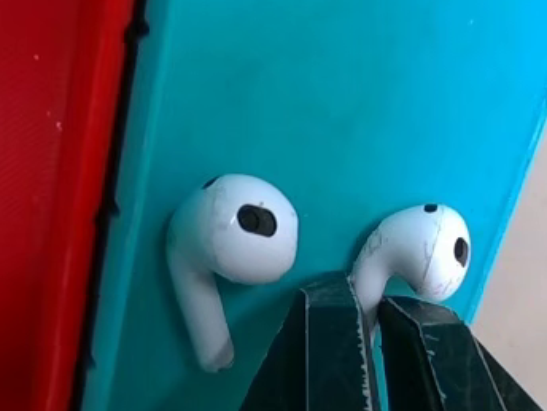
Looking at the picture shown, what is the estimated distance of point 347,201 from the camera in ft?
0.315

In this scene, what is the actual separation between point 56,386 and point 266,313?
3.1 cm

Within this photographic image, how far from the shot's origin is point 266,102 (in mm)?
88

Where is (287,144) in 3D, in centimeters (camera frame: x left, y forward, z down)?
(-0.2, 9.0, -0.9)

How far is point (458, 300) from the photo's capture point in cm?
11.0

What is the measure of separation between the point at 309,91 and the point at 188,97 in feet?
0.057

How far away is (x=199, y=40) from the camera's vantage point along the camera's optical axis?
8.5 cm

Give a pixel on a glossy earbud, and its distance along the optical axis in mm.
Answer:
(417,252), 92 mm

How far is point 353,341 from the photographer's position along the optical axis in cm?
7.4

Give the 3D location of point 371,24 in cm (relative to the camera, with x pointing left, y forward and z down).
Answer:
(-1.4, 9.1, -2.6)

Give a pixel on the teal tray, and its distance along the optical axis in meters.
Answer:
(345,78), 0.091 meters

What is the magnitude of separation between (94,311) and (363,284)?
39mm

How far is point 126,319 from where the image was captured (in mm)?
85

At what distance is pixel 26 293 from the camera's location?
8.9 cm

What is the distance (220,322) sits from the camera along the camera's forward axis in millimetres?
89
